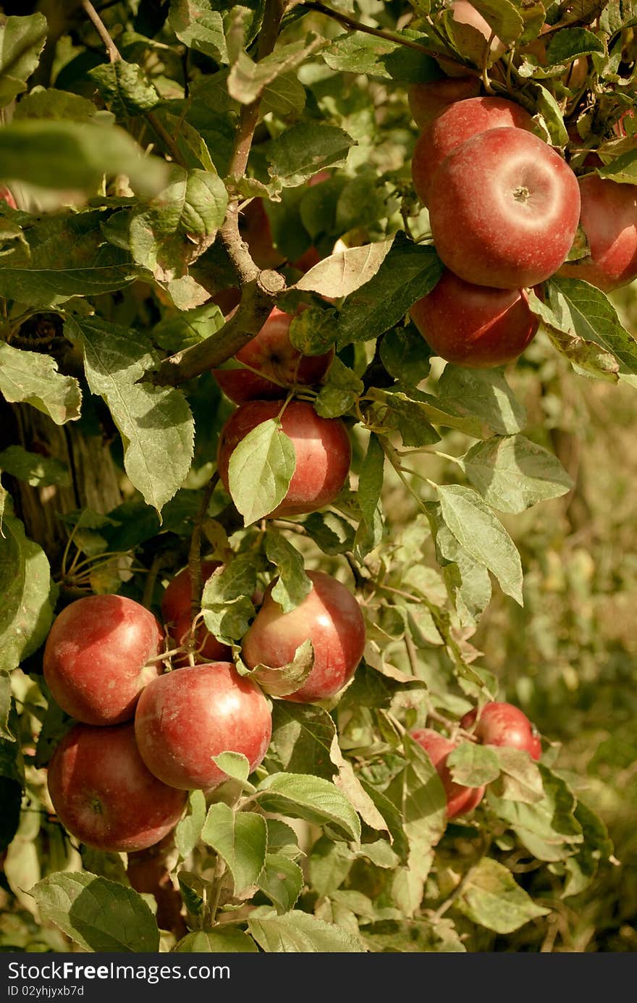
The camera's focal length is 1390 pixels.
> How wide is the red apple at (504, 208), so I know how far to open the claw?
I'd estimate 72 mm.
> Could you tell me how long the apple leaf at (137, 408) is in the real world?
I make the apple leaf at (137, 408) about 91 mm.
> Depth of the red apple at (504, 208) from the viewer?
Looks like 631 mm.
